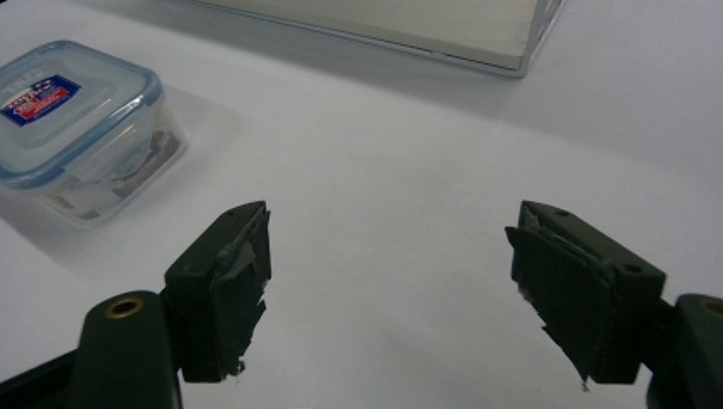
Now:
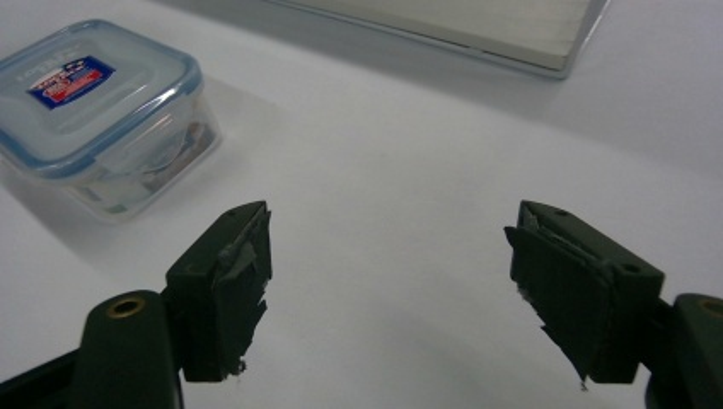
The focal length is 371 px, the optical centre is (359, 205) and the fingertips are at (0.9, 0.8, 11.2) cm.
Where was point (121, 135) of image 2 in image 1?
[87, 146]
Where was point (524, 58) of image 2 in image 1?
[483, 60]
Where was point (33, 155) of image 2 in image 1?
[6, 168]
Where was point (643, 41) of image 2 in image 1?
[595, 39]
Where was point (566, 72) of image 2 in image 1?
[523, 71]
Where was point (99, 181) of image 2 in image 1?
[71, 189]
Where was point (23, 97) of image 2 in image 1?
out of view
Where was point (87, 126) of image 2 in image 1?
[56, 140]
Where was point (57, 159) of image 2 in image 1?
[28, 170]
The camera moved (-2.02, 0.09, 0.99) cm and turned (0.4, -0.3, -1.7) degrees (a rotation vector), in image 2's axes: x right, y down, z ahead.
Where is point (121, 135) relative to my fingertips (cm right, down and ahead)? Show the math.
Match in image 1: (87, 146)
Lens distortion: small
Without the rotation = (87, 146) rotated by (-0.4, 0.3, 1.7) degrees = (92, 141)
Parallax in x = 92 - 121 = -29 px
Pixels from centre = 92 - 359 = -267 px
Depth = (focal length × move right - pixels from centre × move ahead) / parallax = (371 × (-2.02) - (-267) × 0.99) / (-29) = (-749.42 - (-264.33)) / (-29) = -485.09 / (-29) = 16.7 cm
Right of the camera = (x - centre x) × depth / focal length = (121 - 359) × 16.7 / 371 = -10.7 cm
Down from the camera = (y - centre y) × depth / focal length = (135 - 205) × 16.7 / 371 = -3.2 cm
Offset = (right, down, depth) - fingertips = (-10.7, -3.2, 16.7) - (0.9, 0.8, 11.2) = (-11.6, -4.0, 5.5) cm
Between the fingers? no
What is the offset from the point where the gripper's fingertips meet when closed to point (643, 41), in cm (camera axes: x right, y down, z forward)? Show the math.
Match in image 1: (595, 39)
Lens distortion: small
Without the rotation = (595, 39) rotated by (-0.4, 0.3, 1.7) degrees = (602, 49)
Parallax in x = 602 - 643 = -41 px
Pixels from centre = 602 - 359 = 243 px
Depth = (focal length × move right - pixels from centre × move ahead) / parallax = (371 × (-2.02) - 243 × 0.99) / (-41) = (-749.42 - 240.57) / (-41) = -989.99 / (-41) = 24.1 cm
Right of the camera ≈ 18.6 cm
Down from the camera ≈ -10.8 cm
Offset = (right, down, depth) - fingertips = (18.6, -10.8, 24.1) - (0.9, 0.8, 11.2) = (17.7, -11.6, 12.9) cm
Between the fingers? no
